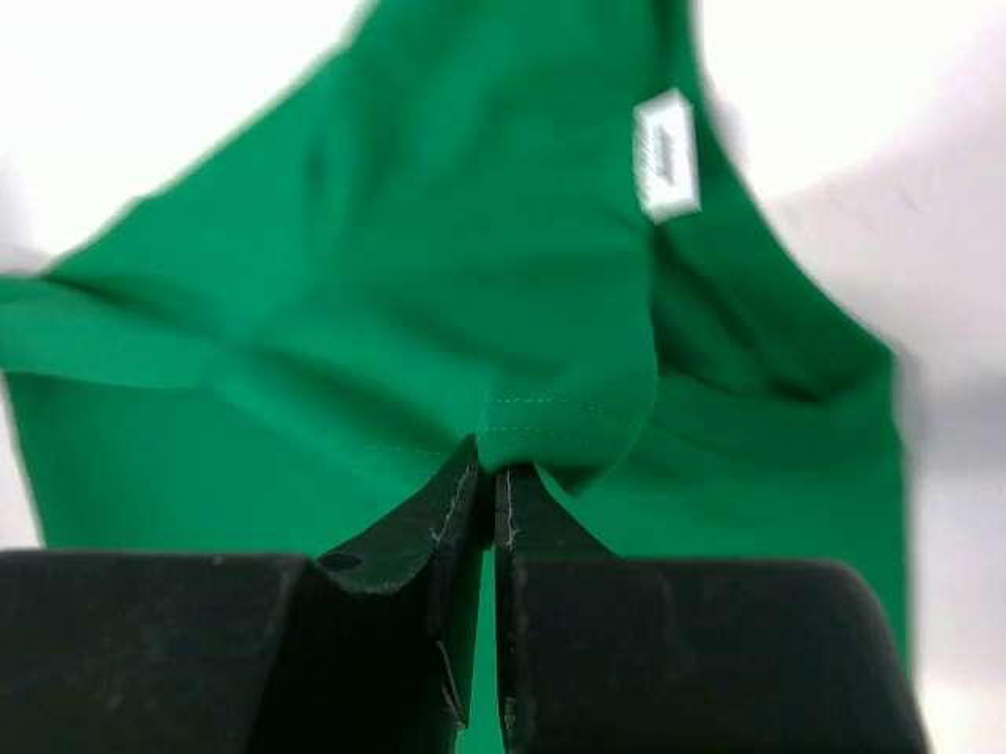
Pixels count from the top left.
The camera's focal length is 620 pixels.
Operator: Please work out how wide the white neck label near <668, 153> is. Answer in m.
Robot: My estimate is 0.018 m.
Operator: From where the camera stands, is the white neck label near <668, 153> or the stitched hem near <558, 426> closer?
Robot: Should be the stitched hem.
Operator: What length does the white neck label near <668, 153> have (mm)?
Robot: I'd say 36 mm.
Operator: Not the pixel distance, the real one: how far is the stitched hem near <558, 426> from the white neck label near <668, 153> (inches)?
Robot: Looks like 3.6 in.
